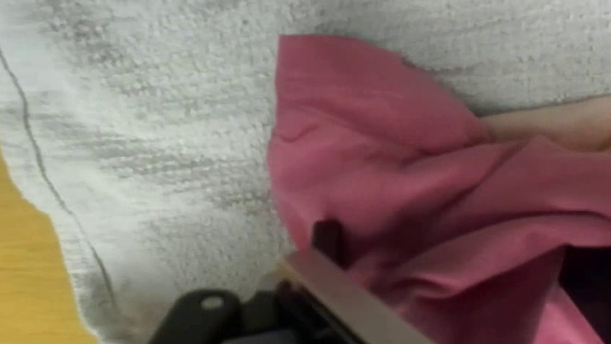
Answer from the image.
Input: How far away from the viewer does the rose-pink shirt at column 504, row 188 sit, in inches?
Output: 5.6 in
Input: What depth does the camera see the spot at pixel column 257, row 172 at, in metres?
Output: 0.209 m
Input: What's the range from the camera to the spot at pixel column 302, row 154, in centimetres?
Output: 16.7 cm
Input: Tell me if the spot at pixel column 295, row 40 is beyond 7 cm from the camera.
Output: yes
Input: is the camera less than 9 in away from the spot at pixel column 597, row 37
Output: yes
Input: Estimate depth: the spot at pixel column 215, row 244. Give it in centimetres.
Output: 23.1 cm
